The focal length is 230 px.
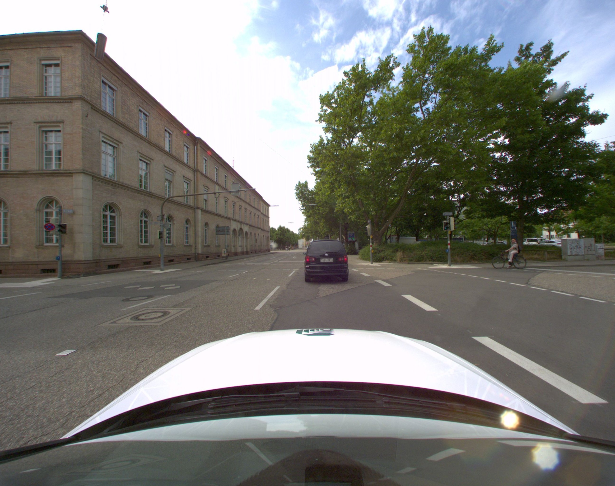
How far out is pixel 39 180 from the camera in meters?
13.2

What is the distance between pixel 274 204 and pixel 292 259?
15064 millimetres

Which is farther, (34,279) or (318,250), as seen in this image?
(34,279)

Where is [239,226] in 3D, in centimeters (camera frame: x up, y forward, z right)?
(256, 3991, -1248)

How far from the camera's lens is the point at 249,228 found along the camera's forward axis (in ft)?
149

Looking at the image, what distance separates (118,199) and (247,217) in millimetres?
29271

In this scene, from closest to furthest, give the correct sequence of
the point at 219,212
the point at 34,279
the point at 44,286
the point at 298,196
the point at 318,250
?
the point at 318,250
the point at 44,286
the point at 34,279
the point at 219,212
the point at 298,196

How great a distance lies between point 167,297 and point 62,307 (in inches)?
91.7

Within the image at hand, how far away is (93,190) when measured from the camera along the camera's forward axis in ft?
45.3

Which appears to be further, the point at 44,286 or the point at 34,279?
the point at 34,279

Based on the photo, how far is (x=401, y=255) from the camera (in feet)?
58.7

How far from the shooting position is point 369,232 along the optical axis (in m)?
18.8

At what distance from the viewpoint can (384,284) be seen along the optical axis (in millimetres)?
8251

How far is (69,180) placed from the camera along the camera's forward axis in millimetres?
13208

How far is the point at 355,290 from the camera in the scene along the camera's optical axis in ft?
24.3

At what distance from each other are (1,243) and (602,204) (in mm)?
42790

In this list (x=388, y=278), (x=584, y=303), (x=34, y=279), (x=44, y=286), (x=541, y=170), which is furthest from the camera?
(x=541, y=170)

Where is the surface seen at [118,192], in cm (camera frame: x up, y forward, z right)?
(331, 1563, -1311)

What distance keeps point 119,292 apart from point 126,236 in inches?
410

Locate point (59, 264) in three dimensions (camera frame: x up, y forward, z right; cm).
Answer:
(-125, 1273, -1394)

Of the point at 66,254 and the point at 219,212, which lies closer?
the point at 66,254

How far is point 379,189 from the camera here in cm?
1679

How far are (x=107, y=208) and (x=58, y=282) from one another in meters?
5.57
